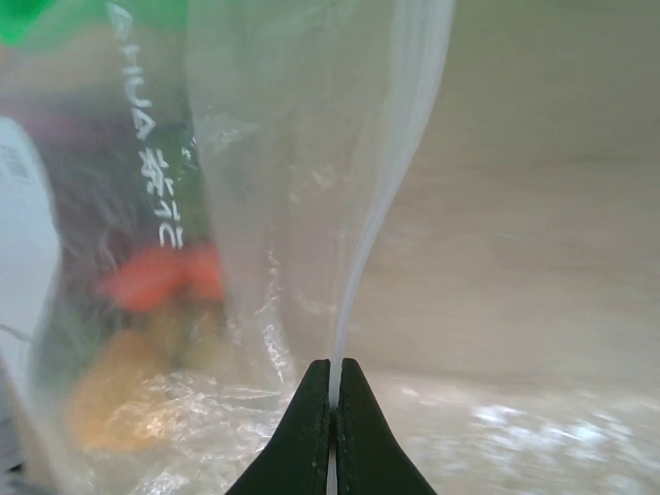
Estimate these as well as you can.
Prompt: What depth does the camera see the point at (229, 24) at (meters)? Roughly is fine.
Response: 0.21

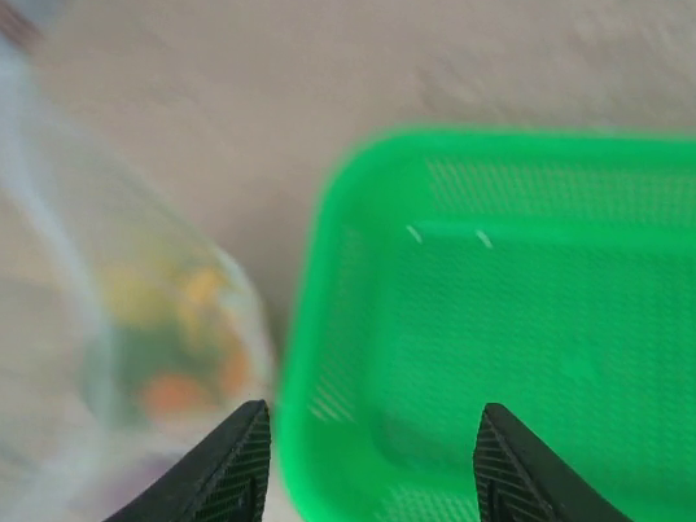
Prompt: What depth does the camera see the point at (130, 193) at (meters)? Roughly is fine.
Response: 0.51

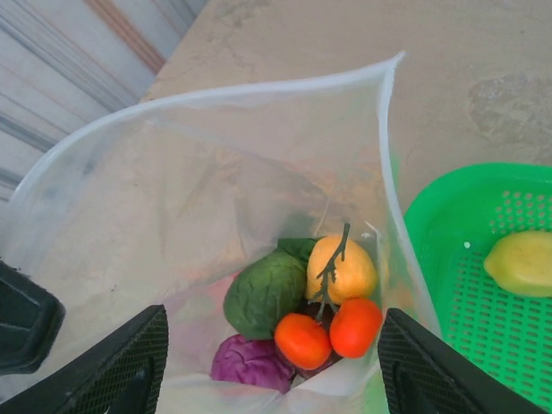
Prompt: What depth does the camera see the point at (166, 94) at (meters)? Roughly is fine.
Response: 0.56

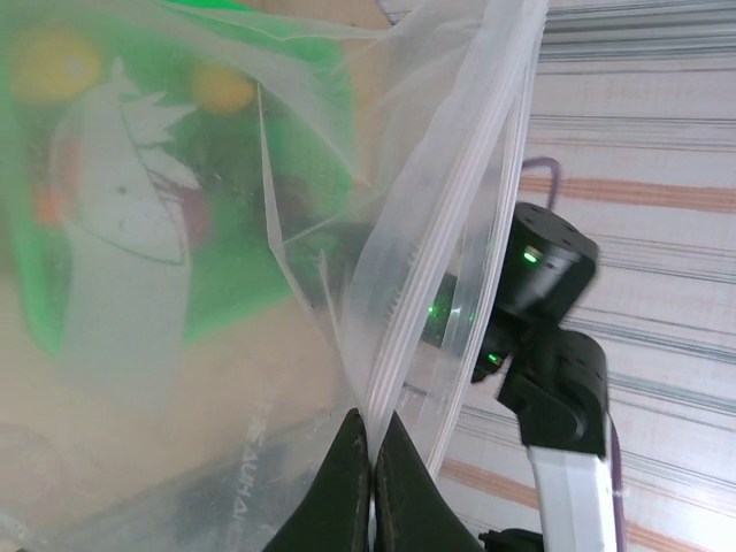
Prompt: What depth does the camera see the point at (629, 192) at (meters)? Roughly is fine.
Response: 0.71

